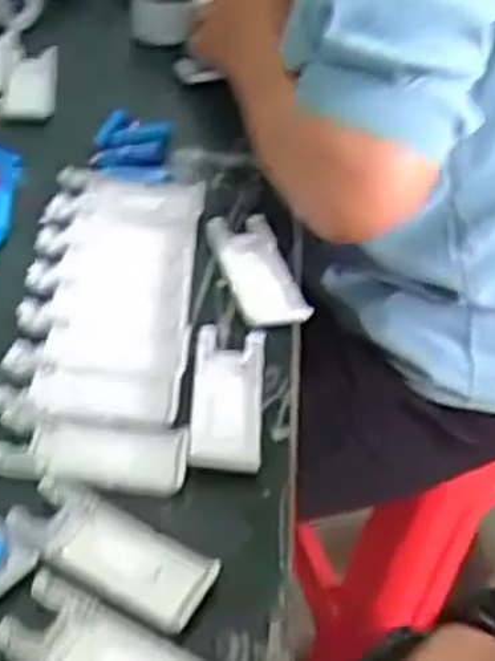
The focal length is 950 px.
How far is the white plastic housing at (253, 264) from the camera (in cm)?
63.0
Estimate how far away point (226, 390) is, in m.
0.54
